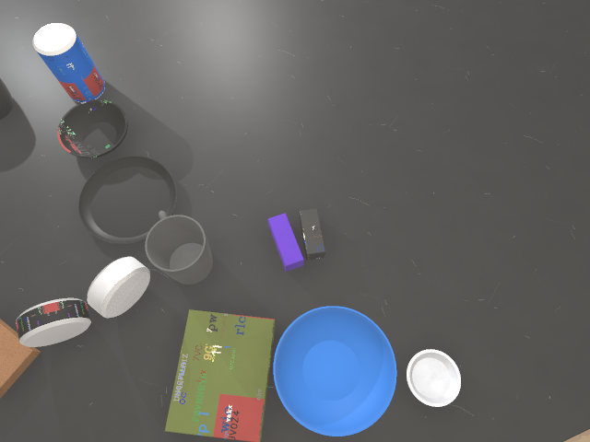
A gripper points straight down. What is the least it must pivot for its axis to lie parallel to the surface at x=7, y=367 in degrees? 90 deg
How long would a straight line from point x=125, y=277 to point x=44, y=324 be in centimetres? 10.9 cm
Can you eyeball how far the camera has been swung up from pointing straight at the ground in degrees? 22 deg
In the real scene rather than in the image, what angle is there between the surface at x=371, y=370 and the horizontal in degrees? 37 deg
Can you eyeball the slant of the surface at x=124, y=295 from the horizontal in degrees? 90 deg
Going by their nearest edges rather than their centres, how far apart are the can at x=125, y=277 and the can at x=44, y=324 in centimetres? 0.7 cm
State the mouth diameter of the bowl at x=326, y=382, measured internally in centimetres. 15.3 cm
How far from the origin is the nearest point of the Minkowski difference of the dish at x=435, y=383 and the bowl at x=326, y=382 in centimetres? 3.4 cm
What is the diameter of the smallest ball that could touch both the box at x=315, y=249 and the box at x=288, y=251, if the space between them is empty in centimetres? 0.7 cm
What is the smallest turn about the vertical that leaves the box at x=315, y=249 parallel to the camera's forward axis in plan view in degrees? 11 deg
